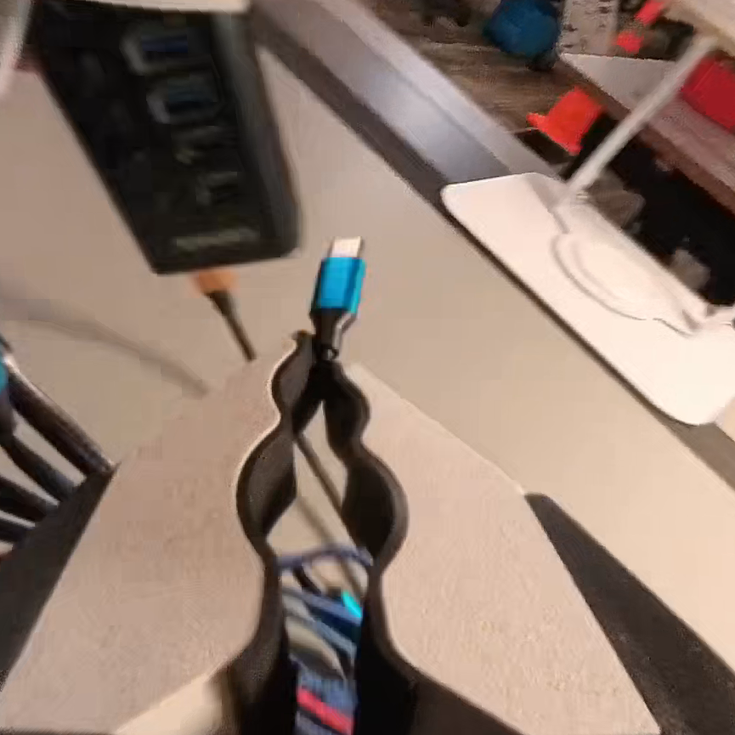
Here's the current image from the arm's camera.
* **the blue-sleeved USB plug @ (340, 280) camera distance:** 5.7 inches
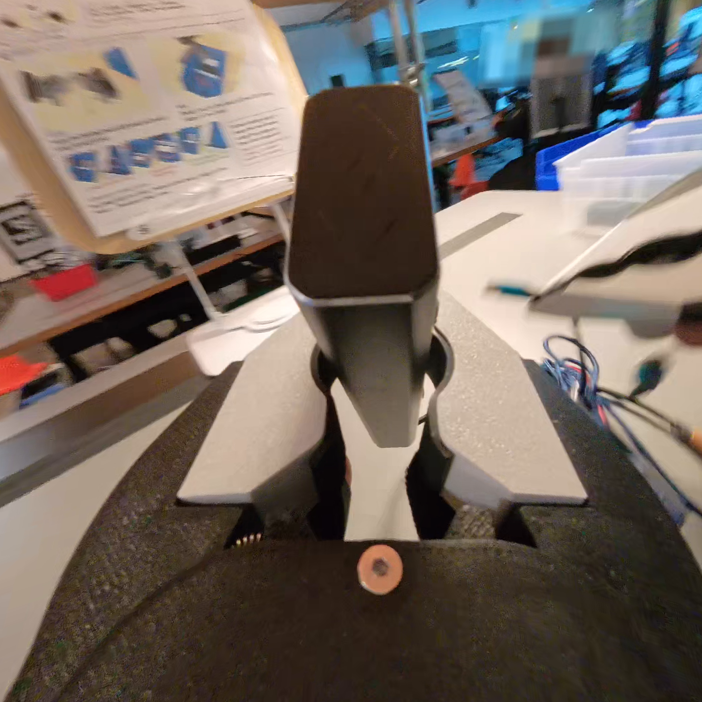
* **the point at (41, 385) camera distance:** 74.2 inches
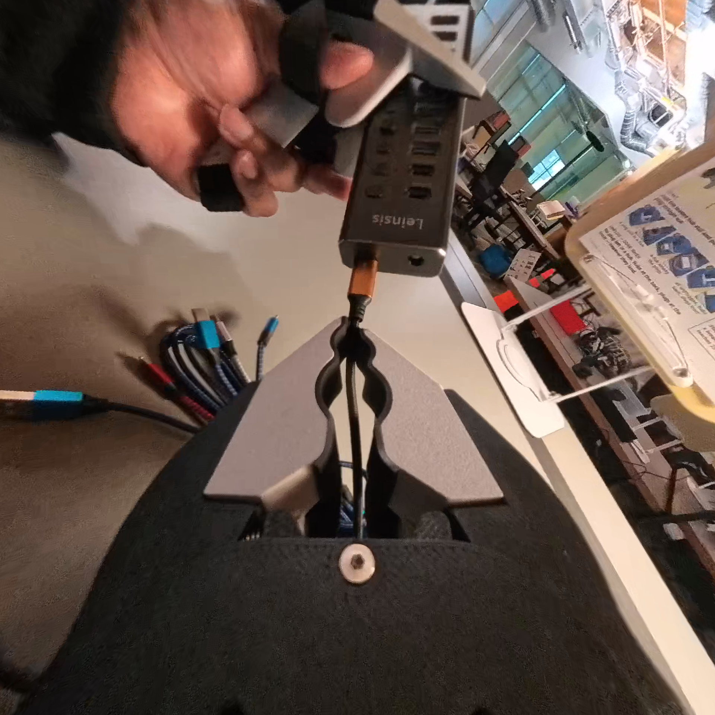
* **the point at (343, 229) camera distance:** 5.3 inches
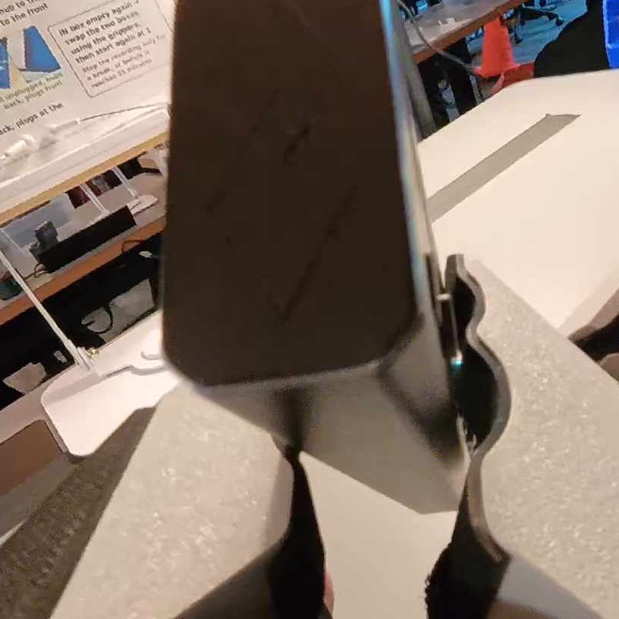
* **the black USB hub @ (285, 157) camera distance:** 2.3 inches
